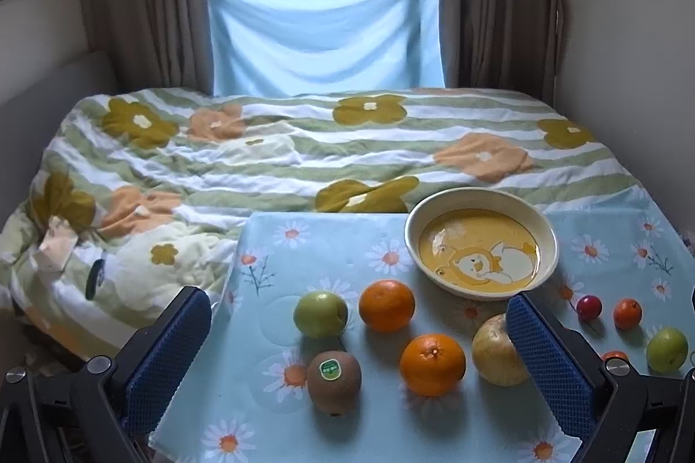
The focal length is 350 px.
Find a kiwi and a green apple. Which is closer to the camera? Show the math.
Kiwi: at (332, 375), depth ≈ 27.5 cm
Green apple: at (320, 315), depth ≈ 32.1 cm
Compare the depths: 27.5 < 32.1
Answer: kiwi
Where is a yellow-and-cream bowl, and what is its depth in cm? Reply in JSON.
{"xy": [481, 244], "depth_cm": 43.7}
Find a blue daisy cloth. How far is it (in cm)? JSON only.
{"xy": [240, 424], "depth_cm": 26.1}
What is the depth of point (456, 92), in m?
1.334
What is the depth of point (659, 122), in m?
0.805
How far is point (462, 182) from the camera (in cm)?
83.6
